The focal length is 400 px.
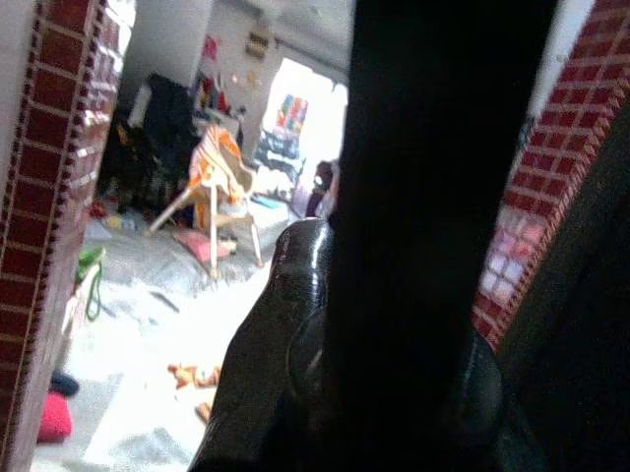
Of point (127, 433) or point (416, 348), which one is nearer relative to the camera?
point (416, 348)

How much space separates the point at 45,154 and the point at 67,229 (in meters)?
0.11

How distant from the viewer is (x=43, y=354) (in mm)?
659

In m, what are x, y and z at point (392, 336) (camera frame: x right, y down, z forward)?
(0.010, 0.014, 0.055)

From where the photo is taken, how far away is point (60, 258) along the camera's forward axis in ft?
1.99

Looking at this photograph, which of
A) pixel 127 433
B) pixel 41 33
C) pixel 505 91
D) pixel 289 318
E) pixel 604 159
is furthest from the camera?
pixel 127 433

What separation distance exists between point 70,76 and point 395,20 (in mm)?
615

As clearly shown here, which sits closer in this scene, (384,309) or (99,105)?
(384,309)

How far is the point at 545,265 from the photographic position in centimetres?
88.0

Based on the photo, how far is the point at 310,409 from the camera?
61 mm

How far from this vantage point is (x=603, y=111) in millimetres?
834

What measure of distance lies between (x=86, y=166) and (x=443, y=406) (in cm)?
67.1

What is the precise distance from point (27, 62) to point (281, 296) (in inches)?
24.33

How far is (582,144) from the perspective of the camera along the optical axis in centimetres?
85.5

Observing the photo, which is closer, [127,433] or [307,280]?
[307,280]

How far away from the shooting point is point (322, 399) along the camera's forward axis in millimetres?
60

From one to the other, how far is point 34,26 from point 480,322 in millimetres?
997

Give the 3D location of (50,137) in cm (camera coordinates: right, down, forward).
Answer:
(-36.2, -13.3, 54.5)

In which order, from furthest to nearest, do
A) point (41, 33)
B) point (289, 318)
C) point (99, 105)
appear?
1. point (99, 105)
2. point (41, 33)
3. point (289, 318)

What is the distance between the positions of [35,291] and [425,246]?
713mm

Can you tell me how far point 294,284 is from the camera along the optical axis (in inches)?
2.93

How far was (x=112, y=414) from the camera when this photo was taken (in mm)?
1253

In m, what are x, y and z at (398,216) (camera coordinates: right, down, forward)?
(0.010, -0.002, 0.051)
